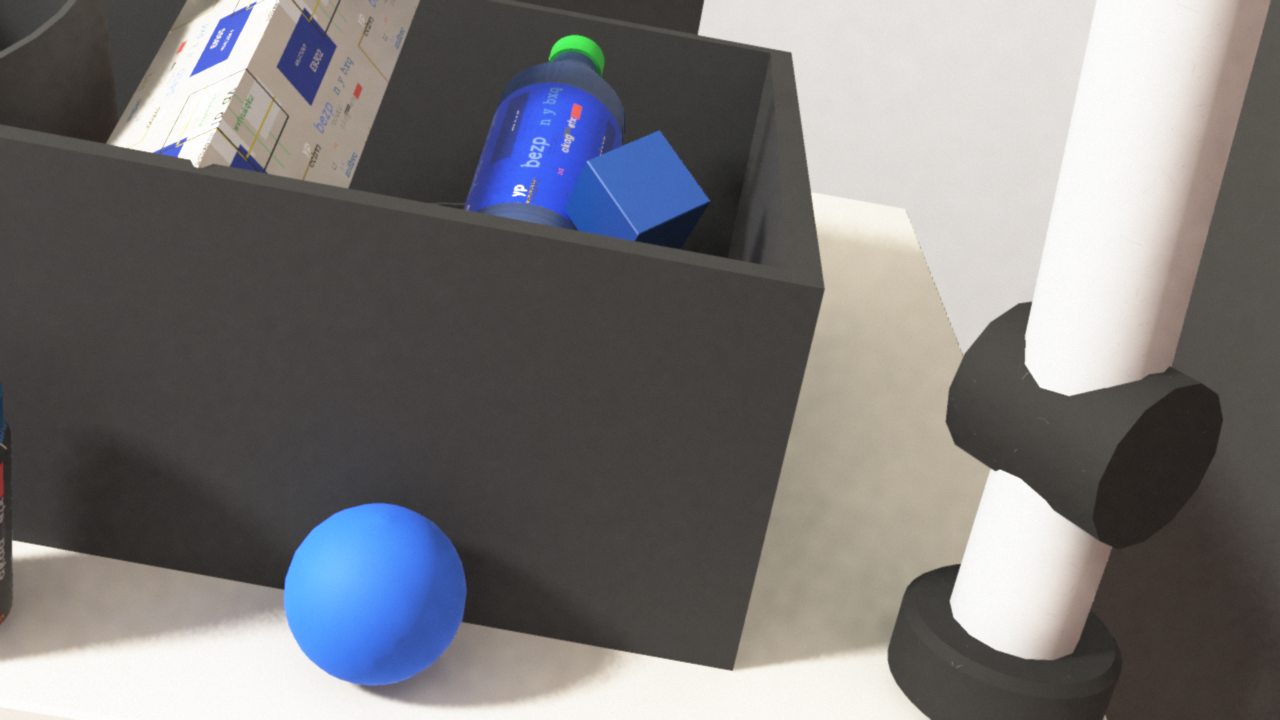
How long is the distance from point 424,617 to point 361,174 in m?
0.47

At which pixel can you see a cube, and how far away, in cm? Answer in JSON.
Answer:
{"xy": [638, 195], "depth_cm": 62.3}

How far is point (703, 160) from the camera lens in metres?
0.90

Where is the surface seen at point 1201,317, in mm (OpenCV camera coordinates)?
(364, -28, 940)

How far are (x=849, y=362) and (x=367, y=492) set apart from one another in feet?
1.35

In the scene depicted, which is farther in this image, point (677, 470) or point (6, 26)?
point (6, 26)

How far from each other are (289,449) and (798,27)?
2893 millimetres

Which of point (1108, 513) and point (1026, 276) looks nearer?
point (1108, 513)

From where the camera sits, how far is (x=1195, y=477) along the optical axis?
1.807 ft

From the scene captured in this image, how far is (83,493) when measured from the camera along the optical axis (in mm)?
577

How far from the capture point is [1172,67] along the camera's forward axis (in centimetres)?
46.5

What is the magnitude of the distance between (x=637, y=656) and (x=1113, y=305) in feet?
0.76

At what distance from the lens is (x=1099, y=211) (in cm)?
49.6

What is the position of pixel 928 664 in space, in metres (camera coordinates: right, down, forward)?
(0.114, 0.121, 0.576)

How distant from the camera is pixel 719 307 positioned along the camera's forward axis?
1.729ft

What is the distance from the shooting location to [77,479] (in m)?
0.57

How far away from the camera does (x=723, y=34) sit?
341.7 centimetres

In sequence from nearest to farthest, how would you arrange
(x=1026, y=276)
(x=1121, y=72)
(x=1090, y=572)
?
(x=1121, y=72) < (x=1090, y=572) < (x=1026, y=276)
